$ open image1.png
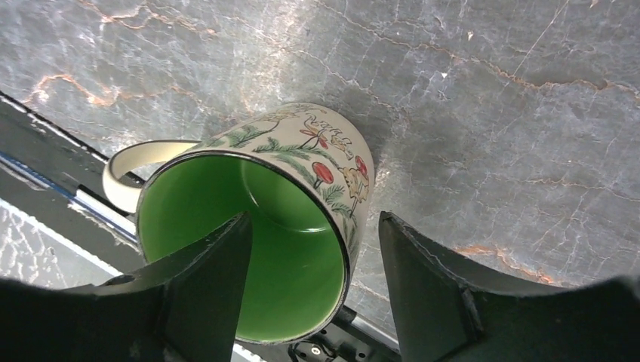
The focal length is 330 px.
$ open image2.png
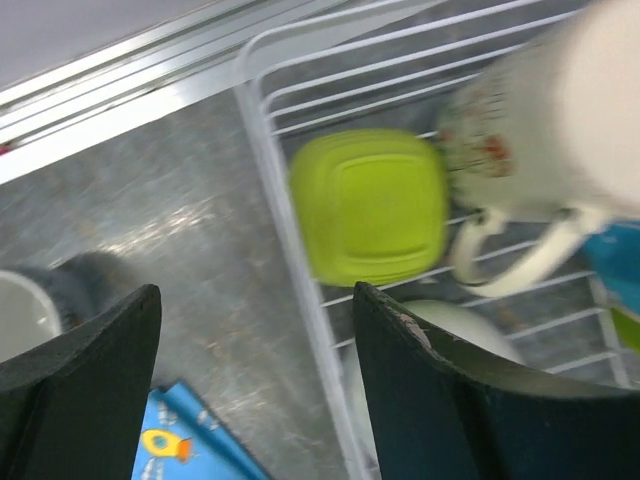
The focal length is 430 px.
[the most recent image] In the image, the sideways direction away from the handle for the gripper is left.
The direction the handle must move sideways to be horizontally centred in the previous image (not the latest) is right.
